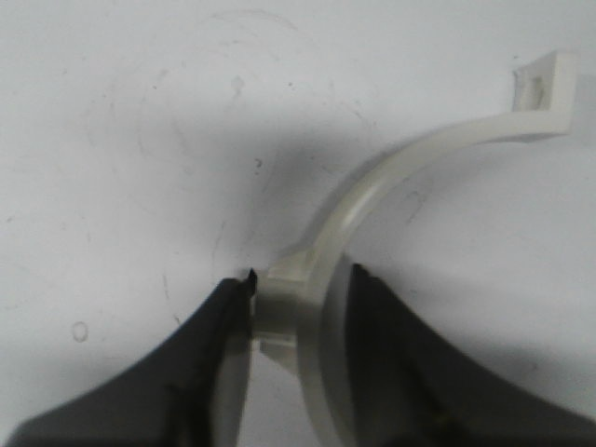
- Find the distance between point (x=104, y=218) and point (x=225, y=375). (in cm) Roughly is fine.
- 7 centimeters
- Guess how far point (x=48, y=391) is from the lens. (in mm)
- 136 millimeters
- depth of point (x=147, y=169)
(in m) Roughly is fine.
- 0.13 meters
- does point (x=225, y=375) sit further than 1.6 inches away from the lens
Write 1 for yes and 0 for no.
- 1
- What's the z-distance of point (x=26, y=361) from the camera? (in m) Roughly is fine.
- 0.14 meters
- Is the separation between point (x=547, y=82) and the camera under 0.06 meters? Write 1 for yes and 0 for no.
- 0
